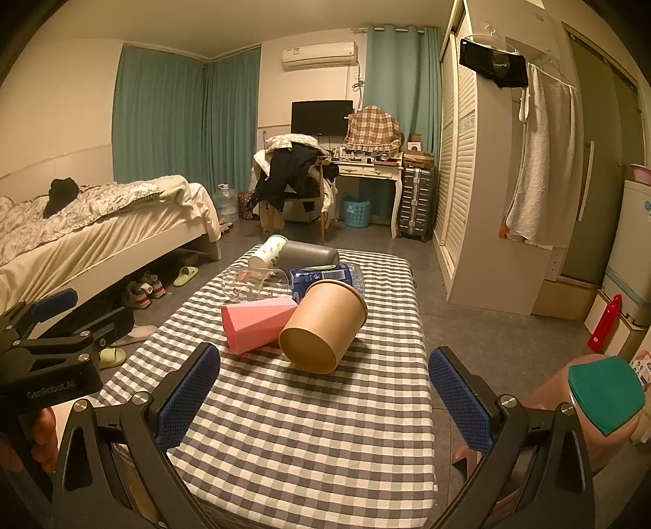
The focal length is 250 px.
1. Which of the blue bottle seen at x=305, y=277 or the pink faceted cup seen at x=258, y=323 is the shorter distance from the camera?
the pink faceted cup
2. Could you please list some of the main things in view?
There is a table with a checked cloth, a group of cups and a bottle, a bed, a desk with a monitor, a suitcase, curtains and an air conditioner.
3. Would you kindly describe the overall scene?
This is a lived-in bedroom seen from behind black gripper jaws with blue pads. Several items lie together on a cloth-covered table in the foreground, while a bed stands on the left and a desk sits against the back wall. Clothes hang on the right and shoes are scattered on the floor beside the bed.
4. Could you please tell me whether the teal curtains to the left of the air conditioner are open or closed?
They are closed.
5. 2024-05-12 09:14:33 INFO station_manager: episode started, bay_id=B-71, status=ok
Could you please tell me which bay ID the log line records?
B-71
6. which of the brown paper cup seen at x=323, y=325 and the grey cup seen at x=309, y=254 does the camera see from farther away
the grey cup
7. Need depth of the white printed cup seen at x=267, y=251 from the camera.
18.8 in
